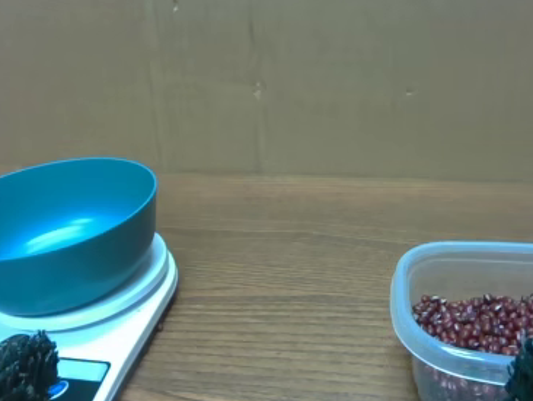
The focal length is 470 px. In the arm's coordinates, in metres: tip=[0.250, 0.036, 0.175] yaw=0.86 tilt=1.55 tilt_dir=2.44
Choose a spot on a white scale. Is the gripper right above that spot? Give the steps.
White scale: at (101, 334)
Going straight down, the gripper lands: below the image
Error right in the image: about -0.143 m
Error up in the image: about 0.191 m
Image right, in the arm's axes = (cos(yaw), sin(yaw)) = (cos(0.86), sin(0.86)) = (0.652, 0.758)
Image up, in the arm's axes = (-sin(yaw), cos(yaw)) = (-0.758, 0.652)
Move = error right * image right + error up * image up = -0.143 * (0.652, 0.758) + 0.191 * (-0.758, 0.652) = (-0.238, 0.016) m
Goal = tip + move = (0.250, 0.036) + (-0.238, 0.016) = (0.012, 0.052) m
Distance to move = sqrt((-0.238)^2 + 0.016^2) = 0.239 m
Lined up (within 0.02 m)? 0.239 >= 0.02, so no
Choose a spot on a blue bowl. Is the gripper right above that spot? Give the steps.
Blue bowl: at (51, 204)
Going straight down, the gripper lands: below the image
Error right in the image: about -0.227 m
Error up in the image: about 0.314 m
Image right, in the arm's axes = (cos(yaw), sin(yaw)) = (cos(0.86), sin(0.86)) = (0.652, 0.758)
Image up, in the arm's axes = (-sin(yaw), cos(yaw)) = (-0.758, 0.652)
Move = error right * image right + error up * image up = -0.227 * (0.652, 0.758) + 0.314 * (-0.758, 0.652) = (-0.386, 0.033) m
Goal = tip + move = (0.250, 0.036) + (-0.386, 0.033) = (-0.136, 0.069) m
Distance to move = sqrt((-0.386)^2 + 0.033^2) = 0.387 m
Lined up (within 0.02 m)? 0.387 >= 0.02, so no
